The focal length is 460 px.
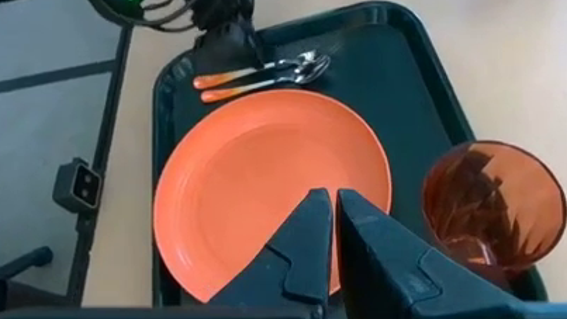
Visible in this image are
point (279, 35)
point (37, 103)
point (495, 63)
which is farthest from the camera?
point (37, 103)

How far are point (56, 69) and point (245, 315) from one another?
205.7cm

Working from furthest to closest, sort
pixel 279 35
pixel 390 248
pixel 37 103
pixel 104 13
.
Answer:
pixel 37 103 > pixel 279 35 > pixel 104 13 > pixel 390 248

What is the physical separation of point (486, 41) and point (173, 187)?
1.365 ft

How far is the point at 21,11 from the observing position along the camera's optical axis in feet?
6.915

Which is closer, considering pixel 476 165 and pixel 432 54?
pixel 476 165

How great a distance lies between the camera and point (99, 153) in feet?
1.962

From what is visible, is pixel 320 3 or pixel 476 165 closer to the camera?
pixel 476 165

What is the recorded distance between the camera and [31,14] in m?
2.076

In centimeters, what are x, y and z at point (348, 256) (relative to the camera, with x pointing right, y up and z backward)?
(1.3, -1.9, -8.9)

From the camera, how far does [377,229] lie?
8.1 cm

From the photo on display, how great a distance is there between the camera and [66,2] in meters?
2.048

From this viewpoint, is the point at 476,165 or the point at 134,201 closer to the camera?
the point at 476,165

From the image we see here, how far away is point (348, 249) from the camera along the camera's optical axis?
88mm

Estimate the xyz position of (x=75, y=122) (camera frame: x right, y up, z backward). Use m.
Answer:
(-0.753, 0.134, -1.669)

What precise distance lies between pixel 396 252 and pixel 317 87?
513mm

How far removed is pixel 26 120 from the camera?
5.684 feet

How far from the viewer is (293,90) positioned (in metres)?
0.536

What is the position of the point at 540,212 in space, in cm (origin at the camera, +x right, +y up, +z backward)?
(18.5, -3.8, -32.1)

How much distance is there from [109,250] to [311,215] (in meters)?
0.489

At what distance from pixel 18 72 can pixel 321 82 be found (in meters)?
1.753

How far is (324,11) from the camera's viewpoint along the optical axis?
64.0 cm

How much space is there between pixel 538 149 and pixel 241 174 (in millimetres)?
321
